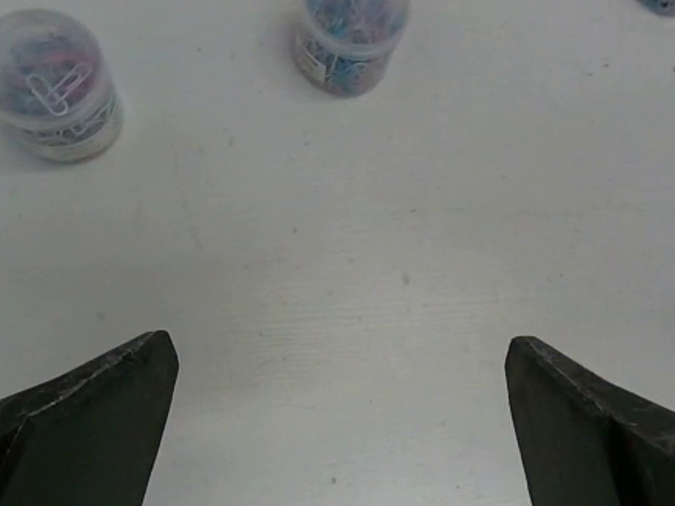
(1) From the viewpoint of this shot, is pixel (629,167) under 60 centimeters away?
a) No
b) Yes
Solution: b) Yes
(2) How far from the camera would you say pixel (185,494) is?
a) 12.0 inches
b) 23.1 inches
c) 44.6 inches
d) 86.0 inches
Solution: a) 12.0 inches
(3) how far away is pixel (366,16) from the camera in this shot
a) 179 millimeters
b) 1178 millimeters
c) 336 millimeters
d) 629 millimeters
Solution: c) 336 millimeters
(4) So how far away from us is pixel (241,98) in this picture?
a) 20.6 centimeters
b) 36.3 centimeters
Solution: b) 36.3 centimeters
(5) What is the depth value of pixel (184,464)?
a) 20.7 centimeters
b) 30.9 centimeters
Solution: b) 30.9 centimeters
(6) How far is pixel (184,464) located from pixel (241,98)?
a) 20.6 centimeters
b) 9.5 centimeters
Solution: a) 20.6 centimeters
